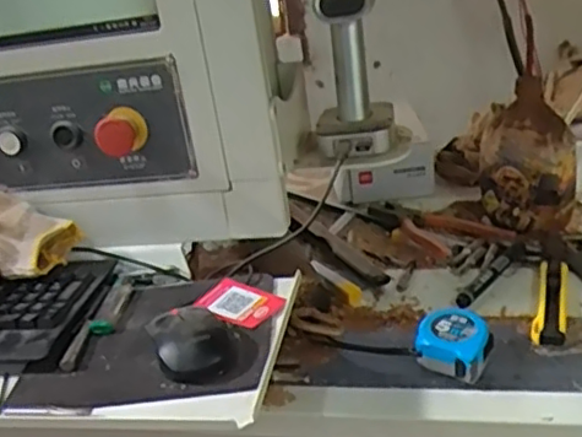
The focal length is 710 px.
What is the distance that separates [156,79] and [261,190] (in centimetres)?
14.7

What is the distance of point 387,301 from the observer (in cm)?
80.9

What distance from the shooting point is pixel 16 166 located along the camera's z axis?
74.3cm

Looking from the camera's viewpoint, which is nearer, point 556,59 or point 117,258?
point 117,258

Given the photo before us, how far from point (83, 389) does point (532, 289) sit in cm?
49.3

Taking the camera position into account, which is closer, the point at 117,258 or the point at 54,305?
the point at 54,305

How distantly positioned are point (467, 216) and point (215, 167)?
41.9cm

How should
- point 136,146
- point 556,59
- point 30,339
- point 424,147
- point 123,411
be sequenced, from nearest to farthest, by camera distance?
point 123,411, point 30,339, point 136,146, point 424,147, point 556,59

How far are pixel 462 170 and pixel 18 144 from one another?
2.023 feet

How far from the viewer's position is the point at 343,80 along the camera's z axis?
725 millimetres

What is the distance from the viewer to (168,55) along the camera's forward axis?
0.651m

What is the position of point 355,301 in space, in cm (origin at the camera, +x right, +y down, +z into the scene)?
(7.4, 9.4, 80.7)

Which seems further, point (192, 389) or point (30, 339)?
point (30, 339)

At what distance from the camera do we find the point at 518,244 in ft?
2.848

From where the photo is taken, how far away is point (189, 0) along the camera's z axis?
0.631 m

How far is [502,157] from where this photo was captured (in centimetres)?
89.8

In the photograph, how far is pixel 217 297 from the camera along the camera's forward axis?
0.681 m

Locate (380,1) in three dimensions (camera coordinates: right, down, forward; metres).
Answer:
(0.300, -0.725, 2.375)

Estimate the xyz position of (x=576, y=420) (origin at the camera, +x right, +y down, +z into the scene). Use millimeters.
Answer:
(248, 175, 620)

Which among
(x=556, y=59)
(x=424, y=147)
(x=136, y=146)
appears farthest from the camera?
(x=556, y=59)

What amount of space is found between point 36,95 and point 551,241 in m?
0.616

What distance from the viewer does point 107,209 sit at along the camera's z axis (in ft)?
2.526

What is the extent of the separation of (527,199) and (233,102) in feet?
1.385
